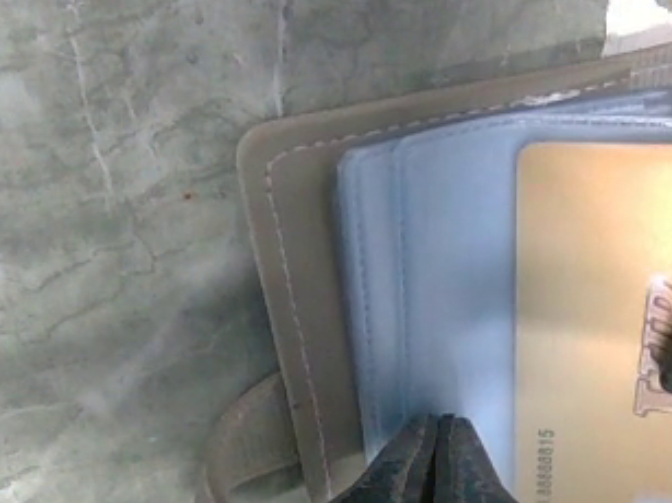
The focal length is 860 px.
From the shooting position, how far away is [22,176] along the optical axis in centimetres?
11.4

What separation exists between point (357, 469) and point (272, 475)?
0.015m

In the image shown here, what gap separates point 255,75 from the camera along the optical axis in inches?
4.53

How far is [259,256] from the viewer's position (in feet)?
0.415

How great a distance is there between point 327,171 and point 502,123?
0.026m

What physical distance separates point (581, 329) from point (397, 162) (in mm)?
41

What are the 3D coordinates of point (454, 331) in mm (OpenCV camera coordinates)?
(19, 13, 136)

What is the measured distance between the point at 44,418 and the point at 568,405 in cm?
8.3

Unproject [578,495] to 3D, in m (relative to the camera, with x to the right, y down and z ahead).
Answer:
(0.045, 0.046, 0.153)

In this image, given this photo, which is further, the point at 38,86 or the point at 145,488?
the point at 145,488

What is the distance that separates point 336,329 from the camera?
0.440ft

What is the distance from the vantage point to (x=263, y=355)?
0.453 feet

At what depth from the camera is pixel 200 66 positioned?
113mm

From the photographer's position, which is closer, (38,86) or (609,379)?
(38,86)

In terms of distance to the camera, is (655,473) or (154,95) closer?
(154,95)

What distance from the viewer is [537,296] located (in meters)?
0.133

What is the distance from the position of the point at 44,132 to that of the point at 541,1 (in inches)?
2.66

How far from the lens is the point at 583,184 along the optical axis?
12.5cm

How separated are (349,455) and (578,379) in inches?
1.62

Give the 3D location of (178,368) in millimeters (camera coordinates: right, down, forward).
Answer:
(-24, 18, 135)

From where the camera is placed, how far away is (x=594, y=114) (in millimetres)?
126
